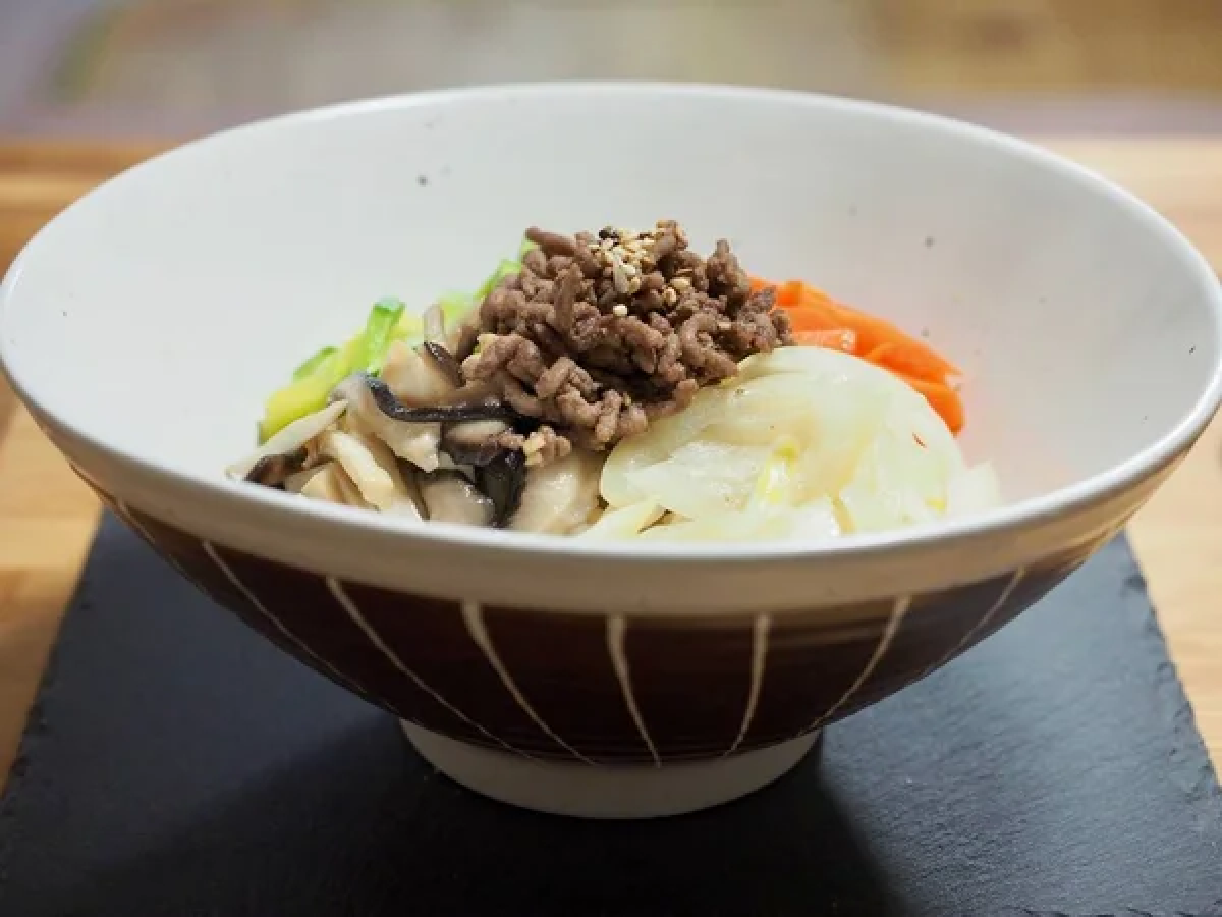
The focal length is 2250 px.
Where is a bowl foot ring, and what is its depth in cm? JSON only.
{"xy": [609, 777], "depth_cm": 35.3}
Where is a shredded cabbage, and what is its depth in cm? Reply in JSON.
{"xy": [793, 457], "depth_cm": 36.5}
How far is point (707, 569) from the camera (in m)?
0.290
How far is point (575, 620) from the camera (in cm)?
29.7
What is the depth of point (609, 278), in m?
0.362
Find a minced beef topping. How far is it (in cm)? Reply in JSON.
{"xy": [618, 335], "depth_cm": 35.6}
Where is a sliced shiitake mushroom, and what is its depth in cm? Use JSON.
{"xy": [434, 410], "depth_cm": 36.4}
